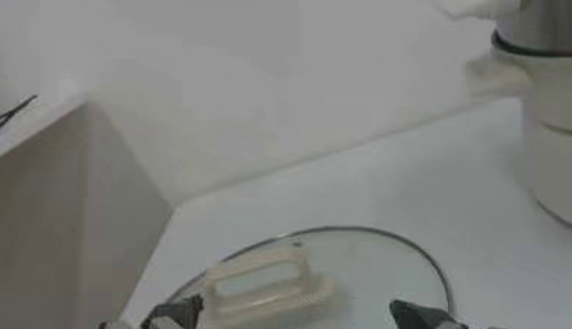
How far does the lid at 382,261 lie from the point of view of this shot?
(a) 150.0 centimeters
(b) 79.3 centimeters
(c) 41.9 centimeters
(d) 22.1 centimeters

c

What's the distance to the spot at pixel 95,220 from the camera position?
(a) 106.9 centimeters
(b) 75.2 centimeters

b

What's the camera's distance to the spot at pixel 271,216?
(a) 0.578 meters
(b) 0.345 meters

a

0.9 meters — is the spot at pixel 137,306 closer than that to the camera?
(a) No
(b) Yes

b

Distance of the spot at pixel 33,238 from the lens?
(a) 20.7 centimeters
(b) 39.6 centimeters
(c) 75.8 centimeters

c

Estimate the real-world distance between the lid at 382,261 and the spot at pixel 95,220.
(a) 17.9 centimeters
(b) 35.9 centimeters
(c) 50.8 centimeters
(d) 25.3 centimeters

c

